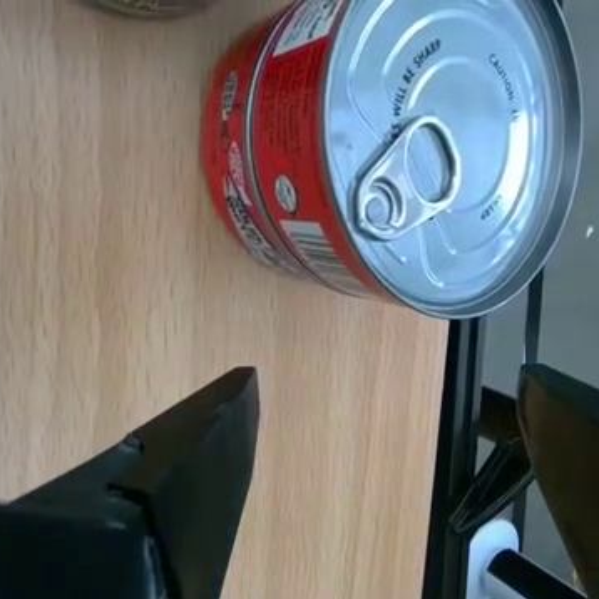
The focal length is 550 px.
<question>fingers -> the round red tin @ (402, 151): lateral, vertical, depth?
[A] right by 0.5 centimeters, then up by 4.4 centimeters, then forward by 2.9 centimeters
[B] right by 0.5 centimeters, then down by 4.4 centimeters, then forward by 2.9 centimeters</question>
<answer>A</answer>
